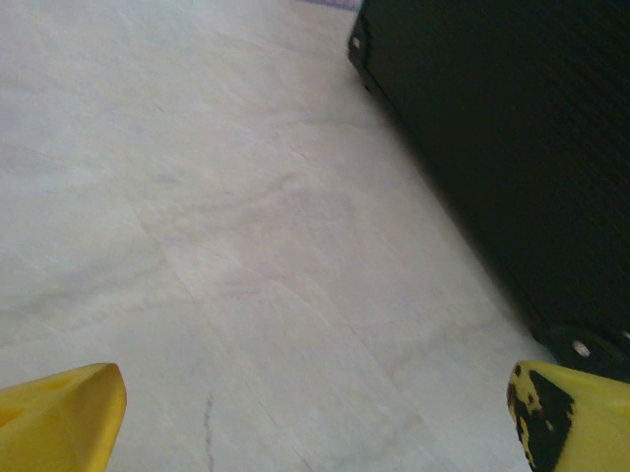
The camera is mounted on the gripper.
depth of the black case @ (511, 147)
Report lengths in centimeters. 20 cm
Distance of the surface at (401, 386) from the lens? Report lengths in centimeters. 18 cm
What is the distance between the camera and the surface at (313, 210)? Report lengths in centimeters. 23 cm
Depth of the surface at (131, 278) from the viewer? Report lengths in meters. 0.17 m
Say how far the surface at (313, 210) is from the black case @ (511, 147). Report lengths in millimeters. 112 mm
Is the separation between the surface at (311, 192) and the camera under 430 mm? yes
